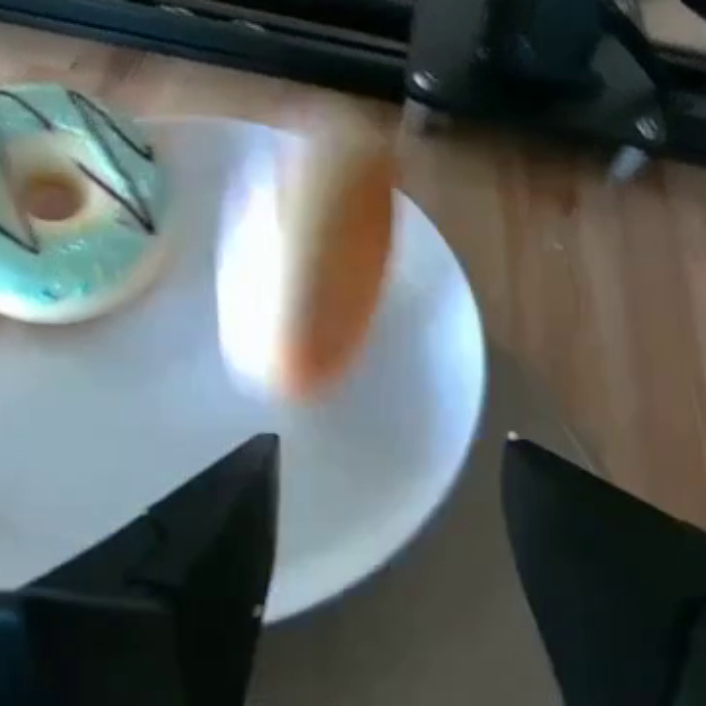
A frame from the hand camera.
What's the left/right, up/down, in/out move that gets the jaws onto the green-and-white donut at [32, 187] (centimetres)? For the jaws to reach the green-and-white donut at [32, 187], they need to travel 11.9 cm to the left, 3.7 cm up and 12.7 cm forward.
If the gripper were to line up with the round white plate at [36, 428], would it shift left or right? The round white plate at [36, 428] lies to the gripper's left.
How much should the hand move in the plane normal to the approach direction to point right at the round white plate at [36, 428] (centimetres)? Aligning the claw with the round white plate at [36, 428] in the gripper's frame takes 10.8 cm to the left and 3.3 cm down.
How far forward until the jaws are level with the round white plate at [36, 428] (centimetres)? The approach-axis offset between the TCP and the round white plate at [36, 428] is 8.2 cm.
